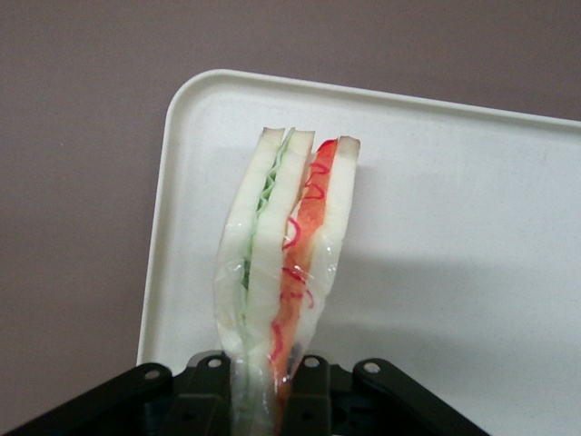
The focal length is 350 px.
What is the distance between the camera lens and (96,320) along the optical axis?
9.21 inches

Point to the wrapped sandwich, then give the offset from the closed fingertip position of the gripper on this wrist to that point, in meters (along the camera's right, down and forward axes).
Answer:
[286,253], offset (0.010, -0.040, -0.024)

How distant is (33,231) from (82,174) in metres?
0.05

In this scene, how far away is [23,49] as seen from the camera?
224 millimetres

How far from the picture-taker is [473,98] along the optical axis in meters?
0.22

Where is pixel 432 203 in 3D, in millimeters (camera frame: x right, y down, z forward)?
(87, -12, 219)

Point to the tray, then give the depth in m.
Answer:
(453, 273), 0.221 m

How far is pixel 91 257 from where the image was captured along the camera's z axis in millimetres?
231

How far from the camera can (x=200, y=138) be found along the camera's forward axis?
220mm

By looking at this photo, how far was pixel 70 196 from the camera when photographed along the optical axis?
22.9 centimetres

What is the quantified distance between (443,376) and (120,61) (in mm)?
288

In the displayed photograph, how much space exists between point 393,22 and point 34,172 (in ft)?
0.81

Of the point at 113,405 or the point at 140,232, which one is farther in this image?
the point at 140,232

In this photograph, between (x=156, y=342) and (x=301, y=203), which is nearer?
(x=301, y=203)

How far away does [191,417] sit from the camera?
86mm

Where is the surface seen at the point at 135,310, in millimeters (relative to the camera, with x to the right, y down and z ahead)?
(-104, 58, 233)

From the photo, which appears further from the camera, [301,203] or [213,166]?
[213,166]

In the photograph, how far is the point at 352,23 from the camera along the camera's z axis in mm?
215

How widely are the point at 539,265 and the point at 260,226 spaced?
185 mm
